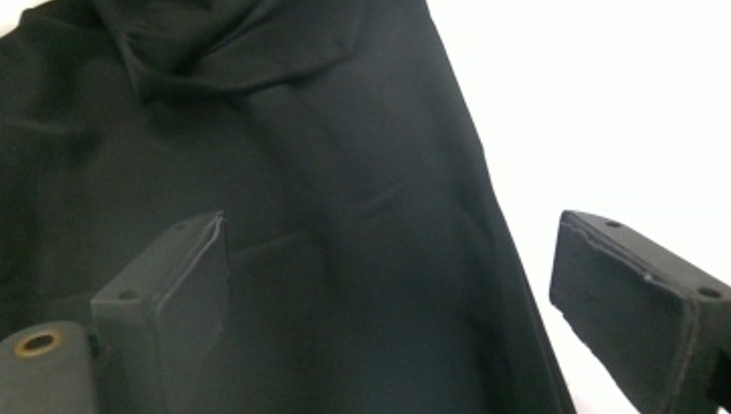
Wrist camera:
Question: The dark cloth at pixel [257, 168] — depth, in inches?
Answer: 6.6 in

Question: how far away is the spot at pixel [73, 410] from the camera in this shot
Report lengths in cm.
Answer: 4.8 cm

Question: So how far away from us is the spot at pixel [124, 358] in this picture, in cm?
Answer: 6.3 cm

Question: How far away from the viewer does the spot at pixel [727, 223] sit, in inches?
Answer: 6.0 in

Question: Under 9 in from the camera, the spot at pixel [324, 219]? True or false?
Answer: true

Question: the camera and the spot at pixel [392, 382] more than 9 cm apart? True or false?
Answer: true

